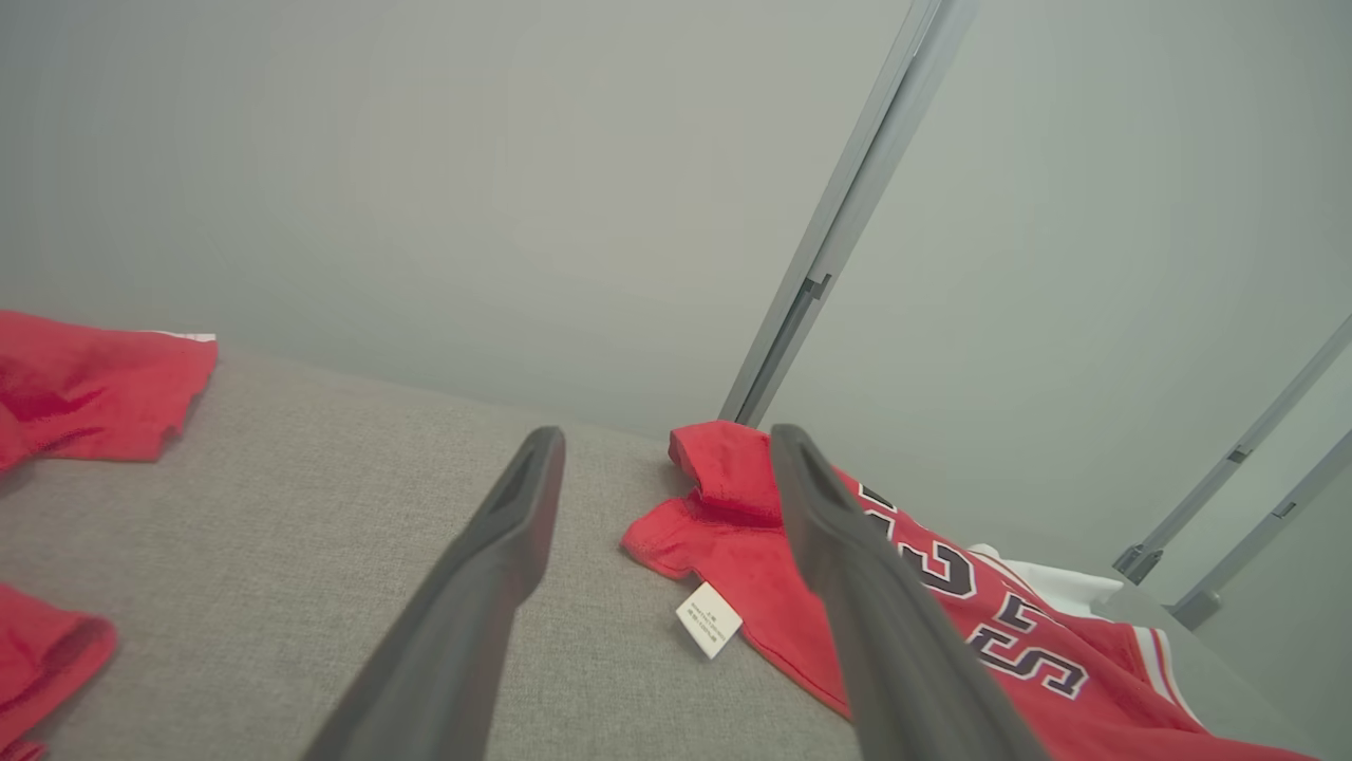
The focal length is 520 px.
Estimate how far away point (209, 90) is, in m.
0.45
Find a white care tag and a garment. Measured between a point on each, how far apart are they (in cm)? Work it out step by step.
White care tag: pixel (711, 619), depth ~ 23.7 cm
Garment: pixel (1077, 667), depth ~ 28.7 cm
Offset across the image ~ 21.9 cm
Depth offset = 28.7 - 23.7 = 5.0 cm
Distance = sqrt(offset across the image**2 + depth offset**2) = sqrt(21.9**2 + 5.0**2) = 22.5 cm
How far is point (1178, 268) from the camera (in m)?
0.74
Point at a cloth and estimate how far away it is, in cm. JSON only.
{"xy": [100, 387], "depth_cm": 24.1}
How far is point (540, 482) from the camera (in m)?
0.09
